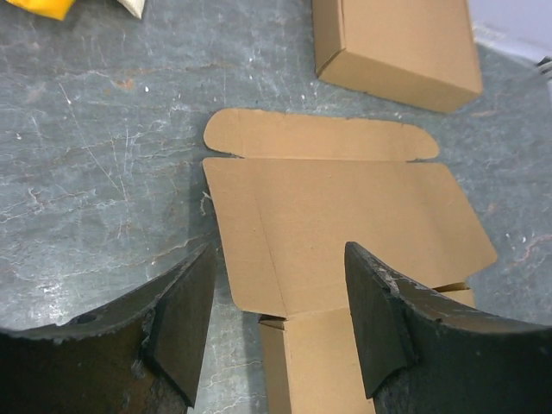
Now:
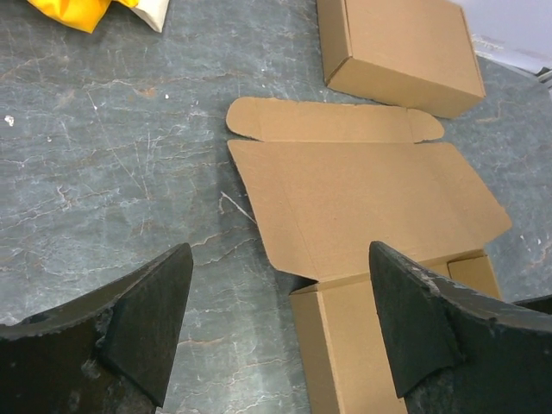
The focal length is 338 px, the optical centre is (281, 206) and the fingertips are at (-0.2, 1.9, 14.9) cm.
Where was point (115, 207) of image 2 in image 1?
[91, 209]
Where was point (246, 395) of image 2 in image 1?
[223, 397]
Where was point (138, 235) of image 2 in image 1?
[115, 238]
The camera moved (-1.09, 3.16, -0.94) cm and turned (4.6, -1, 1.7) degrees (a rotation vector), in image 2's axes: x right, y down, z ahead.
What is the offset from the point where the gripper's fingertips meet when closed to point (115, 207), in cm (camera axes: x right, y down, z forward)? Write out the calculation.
Same point in image 1: (91, 209)
Lens distortion: small
Corrected for the turn = (91, 209) rotated by (-4.6, 1, -1.7) degrees = (98, 242)
Parallax in y = 242 - 207 = 35 px
Pixels from centre = 242 - 206 = 36 px
Depth = (focal length * move down - pixels from centre * move ahead) / parallax = (338 * 3.16 - 36 * (-0.94)) / 35 = (1068.08 - (-33.84)) / 35 = 1101.92 / 35 = 31.5 cm
Right of the camera ≈ -15.6 cm
Down from the camera ≈ 0.1 cm
Offset = (right, down, depth) - fingertips = (-15.6, 0.1, 31.5) - (-0.2, 1.9, 14.9) = (-15.4, -1.8, 16.6) cm
Between the fingers? no
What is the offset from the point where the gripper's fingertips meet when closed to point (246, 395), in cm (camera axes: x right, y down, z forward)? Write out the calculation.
Same point in image 1: (223, 397)
Lens distortion: small
Corrected for the turn = (223, 397) rotated by (-4.6, 1, -1.7) degrees = (233, 436)
Parallax in y = 436 - 395 = 41 px
Pixels from centre = 436 - 206 = 230 px
Depth = (focal length * move down - pixels from centre * move ahead) / parallax = (338 * 3.16 - 230 * (-0.94)) / 41 = (1068.08 - (-216.2)) / 41 = 1284.28 / 41 = 31.3 cm
Right of the camera ≈ -3.3 cm
Down from the camera ≈ 17.7 cm
Offset = (right, down, depth) - fingertips = (-3.3, 17.7, 31.3) - (-0.2, 1.9, 14.9) = (-3.1, 15.8, 16.4) cm
Between the fingers? no
